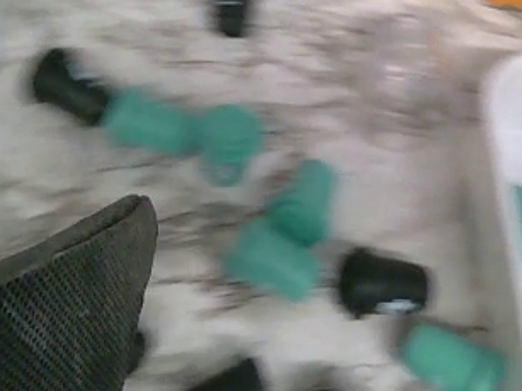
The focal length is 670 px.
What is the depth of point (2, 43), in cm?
39.2
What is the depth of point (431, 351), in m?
0.316
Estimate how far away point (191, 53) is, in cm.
41.9
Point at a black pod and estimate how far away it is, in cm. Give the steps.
Pixel: (376, 283)
Opposite edges: (339, 283), (429, 283)
Size in the image = 429 − 339 = 90 px
Actual size ≈ 4.5 cm
Depth = focal length × actual size / size in the image = 670 × 4.5 / 90 = 33.5 cm
